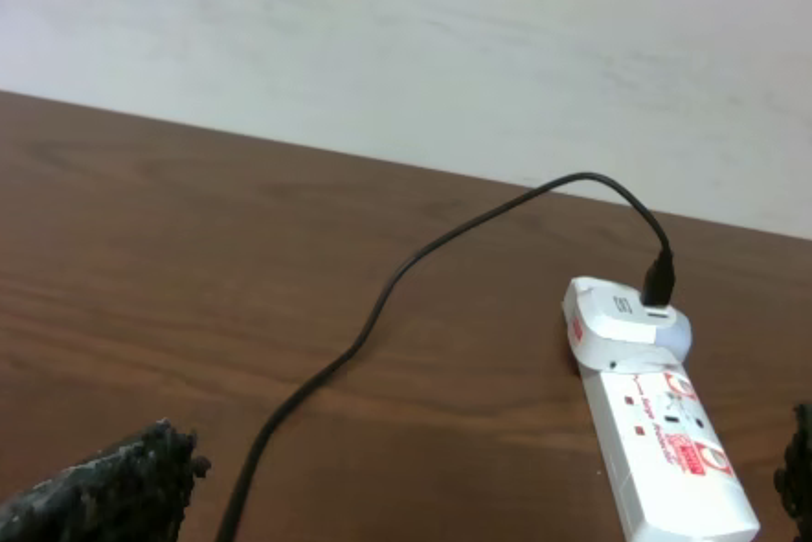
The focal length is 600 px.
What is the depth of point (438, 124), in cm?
58.9
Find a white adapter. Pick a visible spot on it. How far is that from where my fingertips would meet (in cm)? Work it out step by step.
Where the fingertips would meet: pixel (472, 480), depth ~ 9.5 cm
White adapter: pixel (686, 511), depth ~ 27.0 cm
Ahead = object depth - fingertip depth = 27.0 - 9.5 = 17.5 cm
Right of the fingertips ~ 9.7 cm
Down from the fingertips ~ 7.9 cm
Straight-line distance = sqrt(ahead**2 + right**2 + down**2) = sqrt(17.5**2 + 9.7**2 + 7.9**2) = 21.5 cm
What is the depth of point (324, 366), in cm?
34.1
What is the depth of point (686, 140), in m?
0.609
